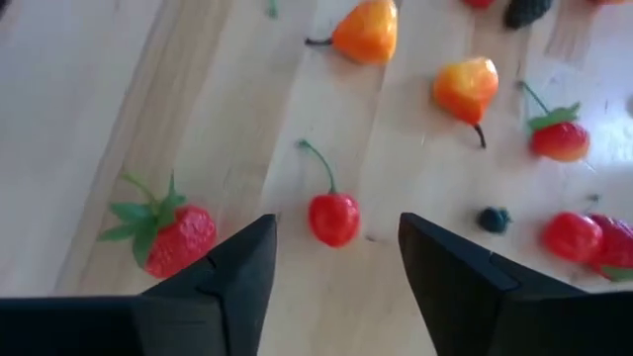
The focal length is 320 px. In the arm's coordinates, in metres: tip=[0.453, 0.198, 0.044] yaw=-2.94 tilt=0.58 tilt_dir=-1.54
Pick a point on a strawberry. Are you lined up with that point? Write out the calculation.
Strawberry: at (611, 262)
Spot straight below the gripper: (326, 236)
Error right in the image ≈ 0.149 m
Error up in the image ≈ -0.011 m
Image right, in the arm's axes = (cos(yaw), sin(yaw)) = (cos(-2.94), sin(-2.94)) = (-0.980, -0.200)
Image up, in the arm's axes = (-sin(yaw), cos(yaw)) = (0.200, -0.980)
Move = error right × image right + error up × image up = 0.149 × (-0.980, -0.200) + (-0.011) × (0.200, -0.980) = (-0.148, -0.019) m
Target = tip + move = (0.453, 0.198) + (-0.148, -0.019) = (0.305, 0.179) m
Distance to move = √((-0.148)² + (-0.019)²) = 0.149 m
Lined up (within 0.02 m)? 0.149 ≥ 0.02, so no
